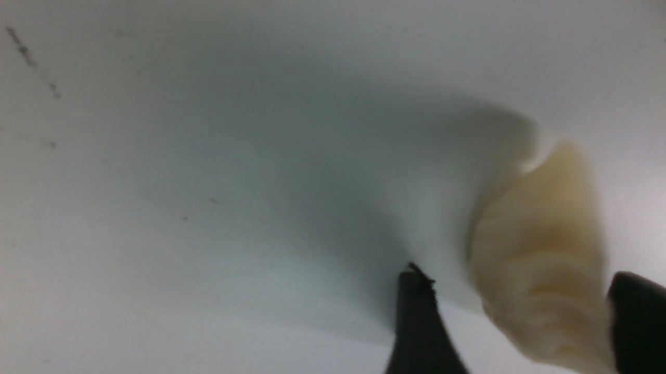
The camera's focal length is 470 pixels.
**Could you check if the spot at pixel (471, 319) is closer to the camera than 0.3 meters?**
Yep.

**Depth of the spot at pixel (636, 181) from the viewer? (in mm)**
116 millimeters.

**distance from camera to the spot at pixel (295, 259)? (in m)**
0.11 meters.

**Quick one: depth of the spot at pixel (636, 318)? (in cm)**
10 centimeters.

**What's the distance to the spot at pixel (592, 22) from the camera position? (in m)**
0.10 meters.

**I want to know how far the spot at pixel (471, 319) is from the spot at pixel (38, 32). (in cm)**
12 centimeters.

